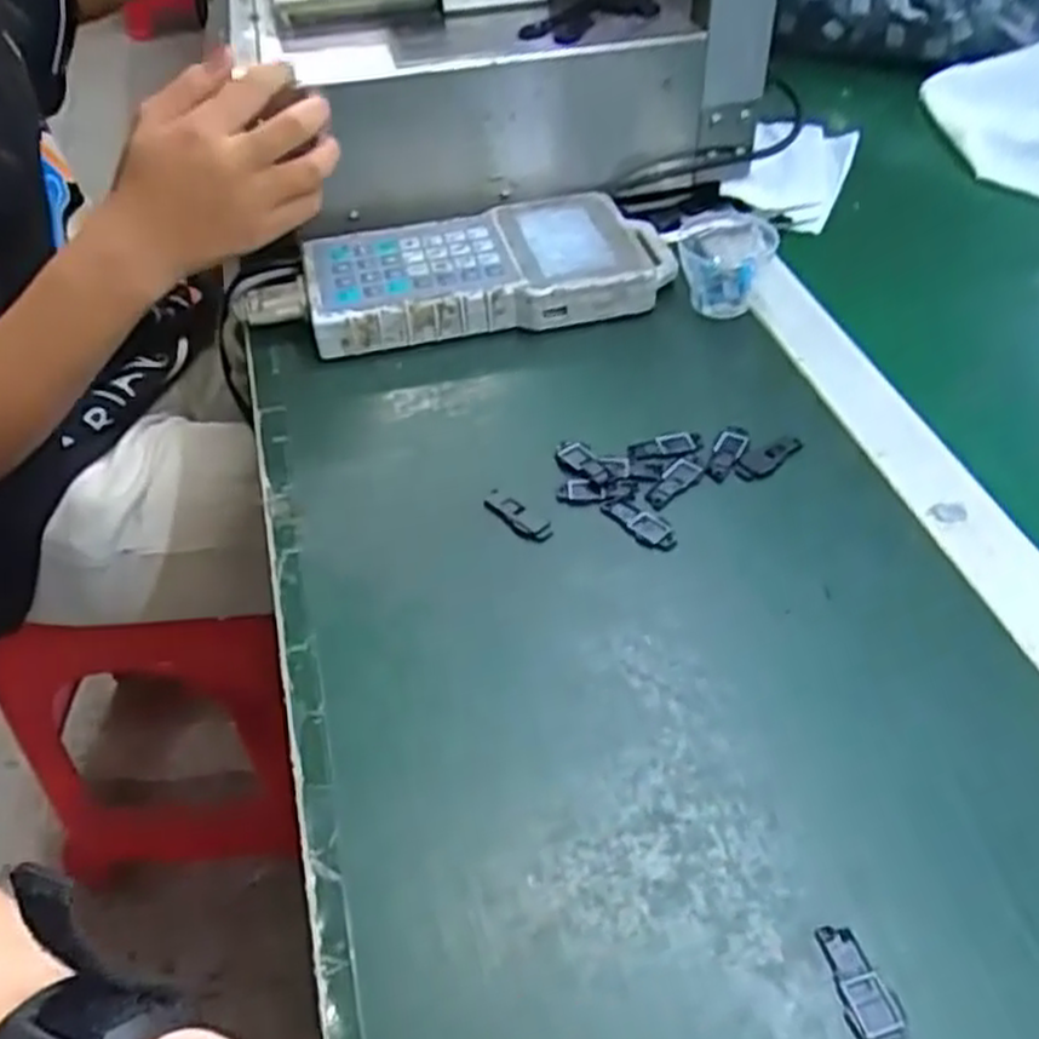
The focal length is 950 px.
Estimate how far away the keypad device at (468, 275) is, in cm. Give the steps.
Edges: (307, 304), (668, 247)
Physical size ≈ 23.0 cm
Apparent size = √((668 − 307)² + (304 − 247)²) = 365 px
Depth = focal length × physical size ÷ apparent size = 950 × 23.0 ÷ 365 = 59.9 cm
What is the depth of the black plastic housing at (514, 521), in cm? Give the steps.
Edges: (486, 498), (549, 538)
Physical size ≈ 3.6 cm
Apparent size = √((549 − 486)² + (538 − 498)²) = 75 px
Depth = focal length × physical size ÷ apparent size = 950 × 3.6 ÷ 75 = 45.6 cm
